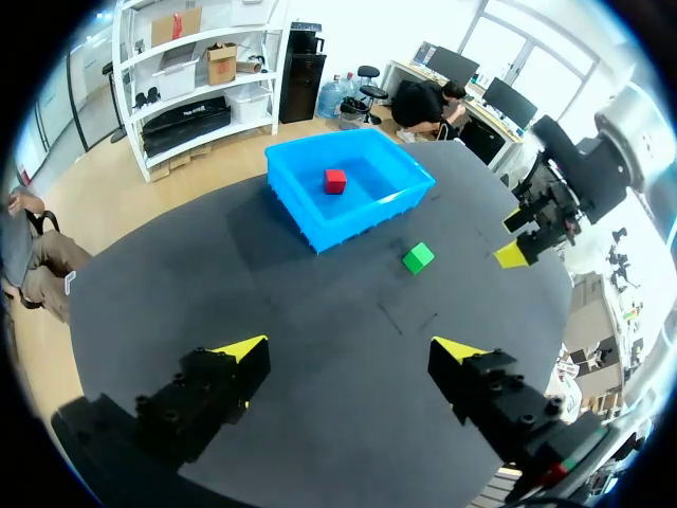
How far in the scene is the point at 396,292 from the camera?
0.978 ft

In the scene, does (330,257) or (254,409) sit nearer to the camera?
(254,409)

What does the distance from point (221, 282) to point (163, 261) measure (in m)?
0.102

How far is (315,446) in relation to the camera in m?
0.176

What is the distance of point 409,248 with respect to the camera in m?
0.344

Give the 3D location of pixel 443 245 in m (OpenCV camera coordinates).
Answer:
(0.168, -0.025, 0.369)

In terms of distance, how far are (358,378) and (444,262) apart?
231mm

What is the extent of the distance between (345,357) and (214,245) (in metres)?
0.225

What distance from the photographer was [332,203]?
0.344m

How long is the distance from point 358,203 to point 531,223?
2.012 ft

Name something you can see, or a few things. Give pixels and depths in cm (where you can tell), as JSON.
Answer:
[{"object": "green cube", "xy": [418, 257], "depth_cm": 30.2}, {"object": "blue plastic box", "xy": [306, 217]}, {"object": "red cube", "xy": [335, 180], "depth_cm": 33.0}]

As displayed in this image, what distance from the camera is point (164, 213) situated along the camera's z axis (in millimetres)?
265

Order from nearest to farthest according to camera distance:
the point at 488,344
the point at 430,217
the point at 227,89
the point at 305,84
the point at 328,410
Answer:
the point at 328,410
the point at 488,344
the point at 430,217
the point at 227,89
the point at 305,84

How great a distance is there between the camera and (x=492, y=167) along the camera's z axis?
6.057 feet

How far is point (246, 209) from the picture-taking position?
30.7cm

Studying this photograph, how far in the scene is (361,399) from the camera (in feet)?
0.710

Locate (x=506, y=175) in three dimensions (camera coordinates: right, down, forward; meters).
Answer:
(2.027, -1.078, 2.193)

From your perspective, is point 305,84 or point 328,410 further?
point 305,84
